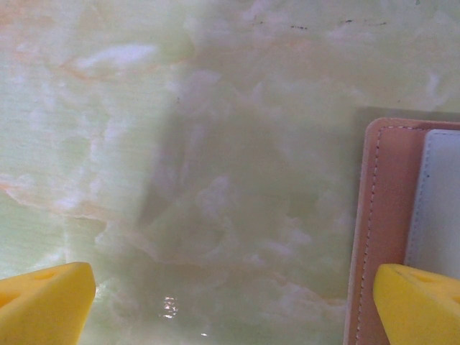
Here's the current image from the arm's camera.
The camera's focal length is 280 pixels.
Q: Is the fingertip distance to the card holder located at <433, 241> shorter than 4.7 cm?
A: No.
